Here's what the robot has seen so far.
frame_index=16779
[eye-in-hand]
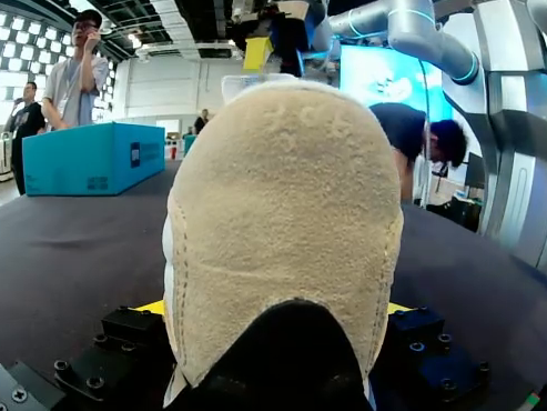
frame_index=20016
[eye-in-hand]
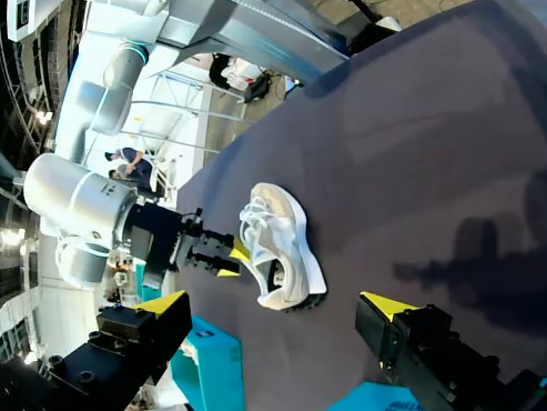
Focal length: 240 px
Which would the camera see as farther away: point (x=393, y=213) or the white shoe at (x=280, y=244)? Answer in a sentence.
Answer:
For point (x=393, y=213) versus the white shoe at (x=280, y=244), the deeper object is the white shoe at (x=280, y=244).
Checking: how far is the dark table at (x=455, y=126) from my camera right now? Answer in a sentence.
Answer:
Relative to the camera, the dark table at (x=455, y=126) sits at a depth of 261 millimeters.
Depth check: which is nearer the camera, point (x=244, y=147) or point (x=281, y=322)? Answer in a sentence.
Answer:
In the depth comparison of point (x=244, y=147) and point (x=281, y=322), the closer one is point (x=281, y=322).
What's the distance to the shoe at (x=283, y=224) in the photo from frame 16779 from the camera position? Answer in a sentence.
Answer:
Seen from the camera, the shoe at (x=283, y=224) in the photo from frame 16779 lies at a depth of 56 millimeters.
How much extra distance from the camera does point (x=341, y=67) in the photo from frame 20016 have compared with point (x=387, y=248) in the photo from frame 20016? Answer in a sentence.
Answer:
Point (x=341, y=67) in the photo from frame 20016 is farther from the camera than point (x=387, y=248) in the photo from frame 20016 by 114 millimeters.
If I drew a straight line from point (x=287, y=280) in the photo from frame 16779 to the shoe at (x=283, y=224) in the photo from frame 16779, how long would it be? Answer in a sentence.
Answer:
The Euclidean distance from point (x=287, y=280) in the photo from frame 16779 to the shoe at (x=283, y=224) in the photo from frame 16779 measures 14 millimeters.
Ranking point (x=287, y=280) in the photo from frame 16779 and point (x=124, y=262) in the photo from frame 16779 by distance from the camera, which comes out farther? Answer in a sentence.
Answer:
Between point (x=287, y=280) in the photo from frame 16779 and point (x=124, y=262) in the photo from frame 16779, the greater distance from the camera belongs to point (x=124, y=262) in the photo from frame 16779.
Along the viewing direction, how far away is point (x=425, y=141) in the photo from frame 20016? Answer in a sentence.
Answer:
The z-distance from the camera to point (x=425, y=141) in the photo from frame 20016 is 301 millimeters.
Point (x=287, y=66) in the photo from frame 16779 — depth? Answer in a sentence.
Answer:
Point (x=287, y=66) in the photo from frame 16779 sits 298 millimeters from the camera.
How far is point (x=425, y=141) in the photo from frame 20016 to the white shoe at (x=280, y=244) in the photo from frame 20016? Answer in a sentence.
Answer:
Between point (x=425, y=141) in the photo from frame 20016 and the white shoe at (x=280, y=244) in the photo from frame 20016, the distance is 302 millimeters.
